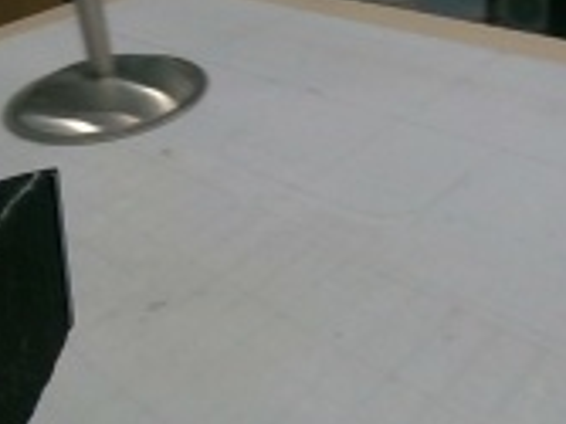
Input: Let me know whether the surface at <106, 276> is farther from the camera than 80 cm.
[a] Yes
[b] No
Output: b
Input: Let me know whether the surface at <208, 273> is farther from the camera than 15 cm.
[a] Yes
[b] No
Output: a
Input: Let me know whether the surface at <110, 405> is farther from the camera than 20 cm.
[a] Yes
[b] No
Output: a
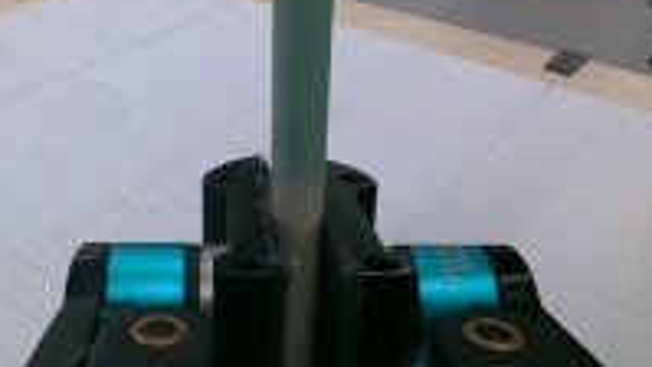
Input: Let me know whether the surface at <594, 244> is farther from the camera than 85 cm.
[a] Yes
[b] No
Output: b
Input: Let me know whether the surface at <342, 83> is farther from the camera than 29 cm.
[a] Yes
[b] No
Output: a
Input: Let me know whether the surface at <260, 93> is farther from the camera than 59 cm.
[a] Yes
[b] No
Output: b
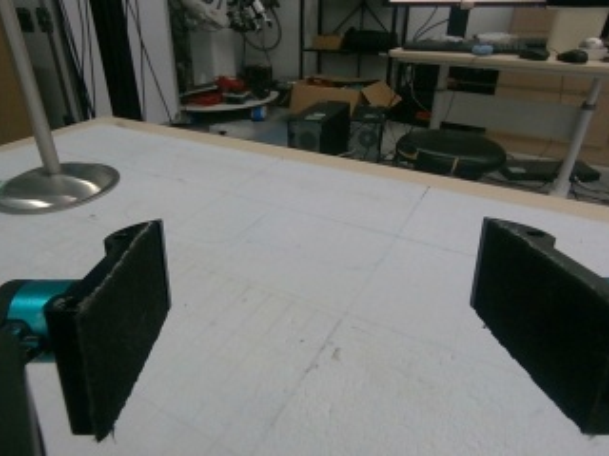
Input: Let me know whether the surface at <549, 221> is farther from the camera than 70 cm.
[a] No
[b] Yes
Output: a
Input: Let me know whether the surface at <90, 171> is farther from the camera than 70 cm.
[a] Yes
[b] No
Output: b
Input: Let me know whether the surface at <337, 69> is farther from the camera than 100 cm.
[a] No
[b] Yes
Output: b
